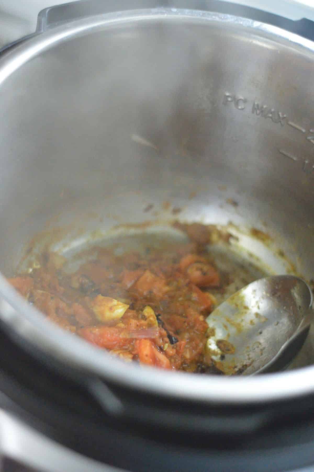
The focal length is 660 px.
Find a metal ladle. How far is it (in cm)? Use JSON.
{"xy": [261, 326], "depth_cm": 45.5}
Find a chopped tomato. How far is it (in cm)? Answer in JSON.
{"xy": [106, 336], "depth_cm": 42.3}
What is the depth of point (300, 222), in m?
0.498
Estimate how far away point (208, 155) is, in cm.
51.7
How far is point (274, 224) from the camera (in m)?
0.519
